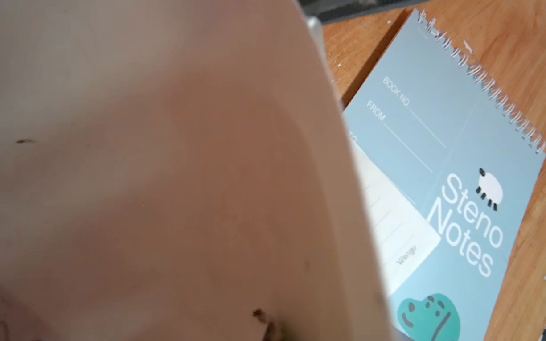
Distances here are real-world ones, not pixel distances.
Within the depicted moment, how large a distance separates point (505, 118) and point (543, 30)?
114 millimetres

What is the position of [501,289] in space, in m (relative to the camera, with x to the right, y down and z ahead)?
(0.160, 0.078, 0.202)

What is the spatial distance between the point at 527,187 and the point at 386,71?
5.61 inches

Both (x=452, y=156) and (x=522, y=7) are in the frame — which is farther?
(x=522, y=7)

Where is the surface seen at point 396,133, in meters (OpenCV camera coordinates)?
(0.081, -0.023, 0.192)

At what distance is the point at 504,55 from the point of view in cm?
23.8

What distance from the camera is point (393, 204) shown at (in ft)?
0.603

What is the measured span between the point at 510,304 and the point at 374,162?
14.0 cm

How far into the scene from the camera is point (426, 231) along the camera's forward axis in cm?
18.8

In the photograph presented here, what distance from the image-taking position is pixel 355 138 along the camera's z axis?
0.183 m

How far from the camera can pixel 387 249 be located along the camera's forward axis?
0.177 m

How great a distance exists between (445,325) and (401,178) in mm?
88

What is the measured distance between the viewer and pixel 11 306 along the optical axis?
5.02 inches

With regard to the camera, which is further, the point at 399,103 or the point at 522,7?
the point at 522,7

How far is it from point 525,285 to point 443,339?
3.46 inches

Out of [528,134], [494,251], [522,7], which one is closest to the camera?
[494,251]

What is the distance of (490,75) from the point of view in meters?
0.229

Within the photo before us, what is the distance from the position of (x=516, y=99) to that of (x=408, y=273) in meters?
0.171

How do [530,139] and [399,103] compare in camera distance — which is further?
[530,139]

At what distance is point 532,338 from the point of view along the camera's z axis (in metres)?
0.205

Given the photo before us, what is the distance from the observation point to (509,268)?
0.680 ft

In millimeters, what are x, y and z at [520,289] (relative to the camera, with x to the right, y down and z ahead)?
(179, 80, 208)

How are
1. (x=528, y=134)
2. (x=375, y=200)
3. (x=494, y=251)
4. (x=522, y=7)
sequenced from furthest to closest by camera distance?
(x=522, y=7), (x=528, y=134), (x=494, y=251), (x=375, y=200)
